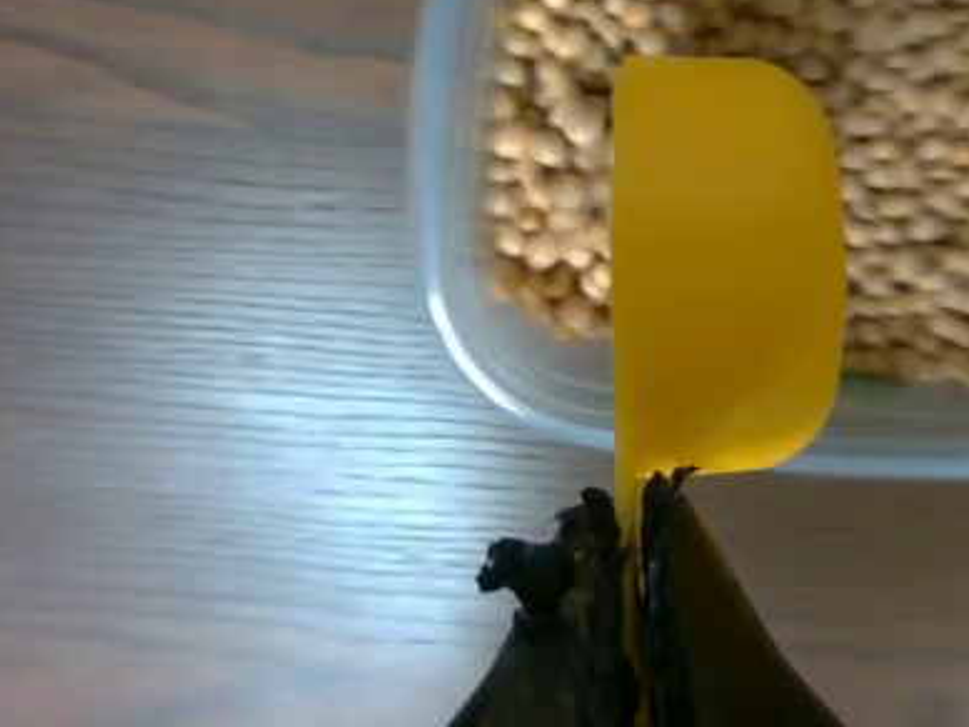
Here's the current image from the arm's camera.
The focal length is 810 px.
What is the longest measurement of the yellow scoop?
about 59 millimeters
